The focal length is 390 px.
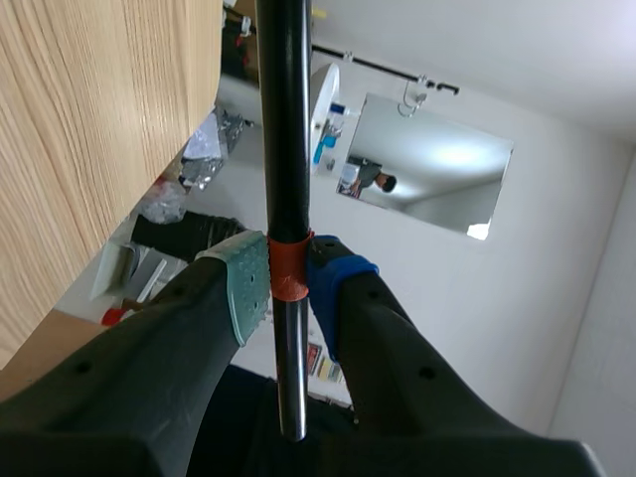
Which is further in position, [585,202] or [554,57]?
[585,202]

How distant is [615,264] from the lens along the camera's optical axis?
2118 millimetres

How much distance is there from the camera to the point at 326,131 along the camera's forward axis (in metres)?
2.140

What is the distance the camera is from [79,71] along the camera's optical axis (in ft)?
0.665

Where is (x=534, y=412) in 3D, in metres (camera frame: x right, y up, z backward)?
(1.216, -1.026, -2.227)

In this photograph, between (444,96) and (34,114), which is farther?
(444,96)

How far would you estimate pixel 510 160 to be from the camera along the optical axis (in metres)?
2.232

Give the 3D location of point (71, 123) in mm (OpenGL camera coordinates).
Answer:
(-138, 61, -209)

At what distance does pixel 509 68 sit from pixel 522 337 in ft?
4.854

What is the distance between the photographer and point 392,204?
2.247 meters

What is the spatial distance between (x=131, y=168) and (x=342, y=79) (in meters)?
2.142

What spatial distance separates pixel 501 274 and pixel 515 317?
0.262 meters

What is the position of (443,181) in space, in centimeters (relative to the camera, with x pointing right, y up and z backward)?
(68.8, 31.6, -224.1)

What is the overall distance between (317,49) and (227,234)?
0.970 meters

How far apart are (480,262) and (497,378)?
0.678 m

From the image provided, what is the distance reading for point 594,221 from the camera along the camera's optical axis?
222.8 cm

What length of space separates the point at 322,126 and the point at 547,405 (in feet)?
6.732

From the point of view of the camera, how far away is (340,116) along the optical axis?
2.165 meters

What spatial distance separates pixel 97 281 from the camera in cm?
175.1

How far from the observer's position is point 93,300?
176.3cm

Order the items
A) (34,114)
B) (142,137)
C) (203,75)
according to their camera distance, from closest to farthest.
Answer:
1. (34,114)
2. (142,137)
3. (203,75)

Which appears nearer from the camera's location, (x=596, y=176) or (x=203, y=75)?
(x=203, y=75)

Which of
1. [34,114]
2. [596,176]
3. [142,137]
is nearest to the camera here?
[34,114]
